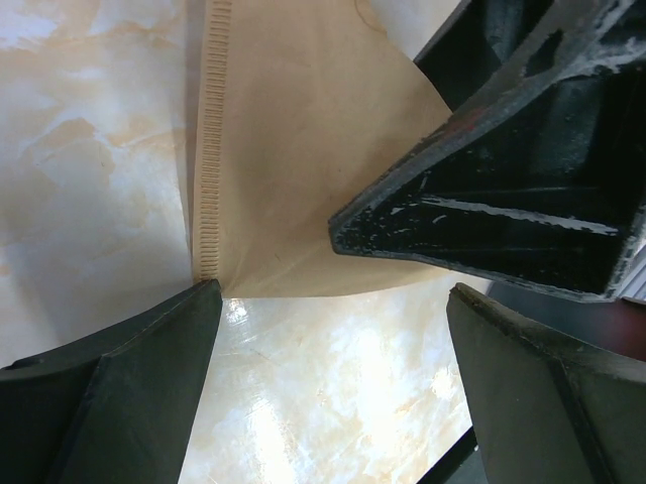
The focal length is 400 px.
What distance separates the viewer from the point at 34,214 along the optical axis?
0.114 metres

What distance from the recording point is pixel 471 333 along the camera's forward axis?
122 millimetres

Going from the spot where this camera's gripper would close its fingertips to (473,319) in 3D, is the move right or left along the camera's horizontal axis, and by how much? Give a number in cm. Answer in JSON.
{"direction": "right", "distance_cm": 4.3}

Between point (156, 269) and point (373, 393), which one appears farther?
point (373, 393)

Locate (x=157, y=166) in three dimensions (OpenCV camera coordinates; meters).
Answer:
(-0.058, -0.026, 0.134)

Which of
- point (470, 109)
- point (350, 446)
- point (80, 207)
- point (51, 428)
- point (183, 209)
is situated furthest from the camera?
point (350, 446)

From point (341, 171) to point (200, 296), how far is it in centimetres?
6.6

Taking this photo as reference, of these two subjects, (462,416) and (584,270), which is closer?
(584,270)

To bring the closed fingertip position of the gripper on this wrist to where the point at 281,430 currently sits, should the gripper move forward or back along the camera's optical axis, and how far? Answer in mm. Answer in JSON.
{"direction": "forward", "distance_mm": 35}

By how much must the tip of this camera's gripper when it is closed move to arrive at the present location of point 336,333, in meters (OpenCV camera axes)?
(0.003, 0.027, 0.050)

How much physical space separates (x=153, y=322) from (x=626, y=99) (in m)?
0.120

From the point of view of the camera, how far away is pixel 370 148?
144 millimetres

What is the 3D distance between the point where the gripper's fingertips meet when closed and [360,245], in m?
0.033

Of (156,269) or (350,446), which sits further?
(350,446)

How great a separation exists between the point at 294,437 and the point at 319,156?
0.442 feet

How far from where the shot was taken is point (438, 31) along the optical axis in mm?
144

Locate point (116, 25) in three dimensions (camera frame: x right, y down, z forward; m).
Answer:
(-0.066, -0.068, 0.121)

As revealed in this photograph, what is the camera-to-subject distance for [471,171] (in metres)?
0.100

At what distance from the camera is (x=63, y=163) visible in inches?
4.61

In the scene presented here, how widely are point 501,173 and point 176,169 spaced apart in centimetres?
10.5

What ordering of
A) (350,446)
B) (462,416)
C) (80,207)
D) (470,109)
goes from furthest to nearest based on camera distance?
(462,416)
(350,446)
(80,207)
(470,109)

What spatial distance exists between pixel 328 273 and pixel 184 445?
75 mm

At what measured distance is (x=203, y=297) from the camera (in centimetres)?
13.2

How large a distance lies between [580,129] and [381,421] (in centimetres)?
19.6

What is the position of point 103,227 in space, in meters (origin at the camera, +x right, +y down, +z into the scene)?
(-0.072, -0.005, 0.126)

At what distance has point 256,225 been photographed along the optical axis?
0.479 feet

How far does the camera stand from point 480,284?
0.283 m
